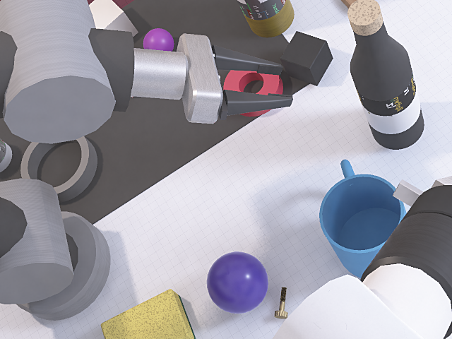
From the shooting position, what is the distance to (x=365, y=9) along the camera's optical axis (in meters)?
0.780

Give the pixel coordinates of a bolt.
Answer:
(281, 310)

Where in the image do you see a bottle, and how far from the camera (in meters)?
[383, 79], 0.838 meters

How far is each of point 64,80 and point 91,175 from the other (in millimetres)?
371

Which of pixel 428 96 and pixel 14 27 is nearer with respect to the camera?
pixel 14 27

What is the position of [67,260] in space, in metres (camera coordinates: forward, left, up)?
(0.920, 0.171, -0.098)

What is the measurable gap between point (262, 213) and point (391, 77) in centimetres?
23.8

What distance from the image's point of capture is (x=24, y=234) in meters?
0.901

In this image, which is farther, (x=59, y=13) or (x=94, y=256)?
(x=94, y=256)

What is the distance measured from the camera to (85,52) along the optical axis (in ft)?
2.410

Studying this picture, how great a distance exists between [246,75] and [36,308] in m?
0.374

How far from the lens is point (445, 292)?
499 millimetres

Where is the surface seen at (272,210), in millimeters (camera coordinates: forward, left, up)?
(983, -53, -48)

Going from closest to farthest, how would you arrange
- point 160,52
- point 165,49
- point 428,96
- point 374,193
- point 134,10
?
point 160,52
point 374,193
point 428,96
point 165,49
point 134,10

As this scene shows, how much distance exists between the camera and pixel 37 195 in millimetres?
937

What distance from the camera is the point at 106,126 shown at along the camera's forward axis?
1104 mm

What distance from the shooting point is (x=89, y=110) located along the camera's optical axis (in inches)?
29.81

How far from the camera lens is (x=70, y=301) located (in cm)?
97.5

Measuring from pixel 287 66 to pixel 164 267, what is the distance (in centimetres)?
28.1
